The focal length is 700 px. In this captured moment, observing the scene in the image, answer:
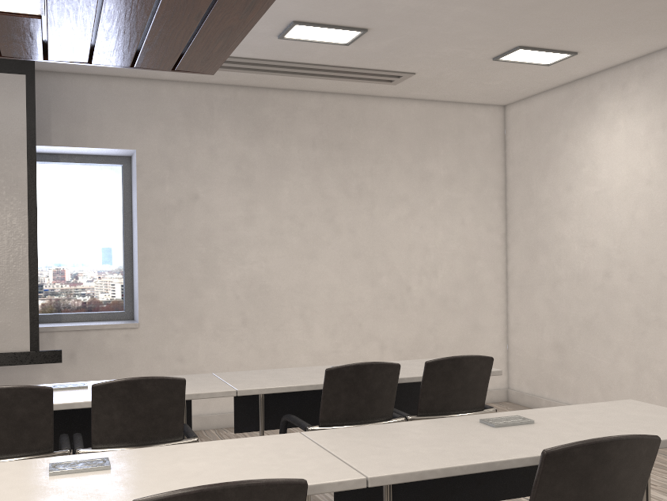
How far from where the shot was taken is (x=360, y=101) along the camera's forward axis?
648 cm

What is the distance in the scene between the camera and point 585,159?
19.8 feet

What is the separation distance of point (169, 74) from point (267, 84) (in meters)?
0.84

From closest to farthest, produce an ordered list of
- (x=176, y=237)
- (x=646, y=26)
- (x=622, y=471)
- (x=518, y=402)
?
(x=622, y=471)
(x=646, y=26)
(x=176, y=237)
(x=518, y=402)

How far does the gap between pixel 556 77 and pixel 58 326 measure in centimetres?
458

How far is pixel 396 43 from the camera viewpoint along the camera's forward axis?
5.00m

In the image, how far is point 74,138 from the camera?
18.2 feet

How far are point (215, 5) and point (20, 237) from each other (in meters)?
2.67

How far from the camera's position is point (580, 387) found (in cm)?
607

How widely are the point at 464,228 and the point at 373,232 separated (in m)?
0.98

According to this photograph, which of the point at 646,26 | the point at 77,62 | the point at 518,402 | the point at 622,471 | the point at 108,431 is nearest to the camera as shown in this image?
the point at 622,471

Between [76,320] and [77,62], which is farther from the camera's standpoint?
[76,320]

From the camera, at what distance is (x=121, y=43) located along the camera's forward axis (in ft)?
11.1

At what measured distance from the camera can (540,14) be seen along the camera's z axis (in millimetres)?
4488

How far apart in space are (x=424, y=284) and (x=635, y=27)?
9.41 feet

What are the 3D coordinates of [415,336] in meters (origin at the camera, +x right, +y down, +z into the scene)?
(0.78, 0.82, 6.64)

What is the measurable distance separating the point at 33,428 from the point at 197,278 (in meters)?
3.21

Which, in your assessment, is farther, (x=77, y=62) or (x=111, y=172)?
(x=111, y=172)

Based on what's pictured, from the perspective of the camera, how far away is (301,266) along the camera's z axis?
20.4 feet

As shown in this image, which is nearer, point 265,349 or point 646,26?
point 646,26

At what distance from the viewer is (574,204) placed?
242 inches

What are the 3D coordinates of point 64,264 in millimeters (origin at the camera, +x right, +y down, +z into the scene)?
(-2286, 121, 5882)

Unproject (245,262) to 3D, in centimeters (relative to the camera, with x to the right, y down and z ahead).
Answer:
(-76, 10, 604)
